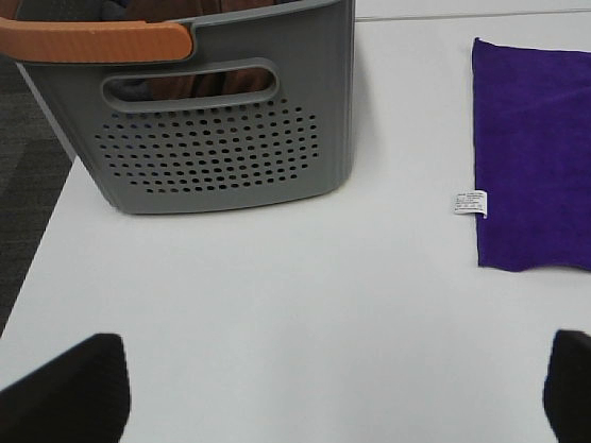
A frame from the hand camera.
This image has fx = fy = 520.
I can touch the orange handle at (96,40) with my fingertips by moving 14.8 cm left, 6.7 cm up and 25.4 cm forward.
